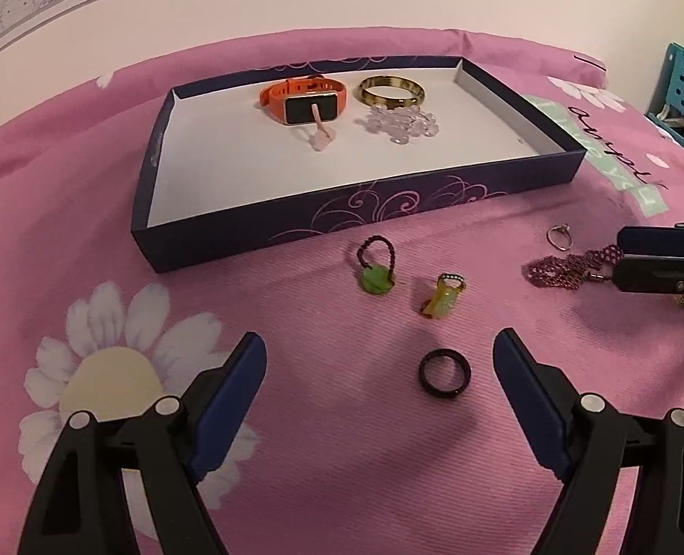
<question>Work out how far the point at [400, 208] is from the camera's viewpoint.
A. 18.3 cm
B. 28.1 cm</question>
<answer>A</answer>
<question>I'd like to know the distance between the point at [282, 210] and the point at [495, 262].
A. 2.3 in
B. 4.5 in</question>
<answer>B</answer>
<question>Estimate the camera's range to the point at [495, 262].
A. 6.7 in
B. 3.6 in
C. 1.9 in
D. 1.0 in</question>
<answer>A</answer>
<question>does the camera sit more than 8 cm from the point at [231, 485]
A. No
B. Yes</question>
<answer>B</answer>
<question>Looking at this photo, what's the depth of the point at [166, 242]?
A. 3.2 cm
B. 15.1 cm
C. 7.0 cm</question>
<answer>B</answer>
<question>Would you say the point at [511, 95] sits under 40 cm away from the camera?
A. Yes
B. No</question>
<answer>A</answer>
